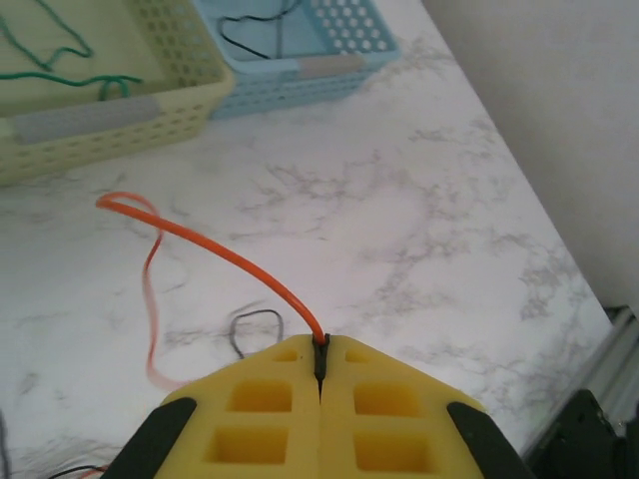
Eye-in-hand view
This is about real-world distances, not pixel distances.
Straight-line distance, the spot at (74, 116) to the spot at (101, 421): 18.9 cm.
Between the spot at (208, 416) and the spot at (238, 248), the distance is 27.6 cm.
The spot at (496, 146) appears at a camera distance of 58.4 cm.
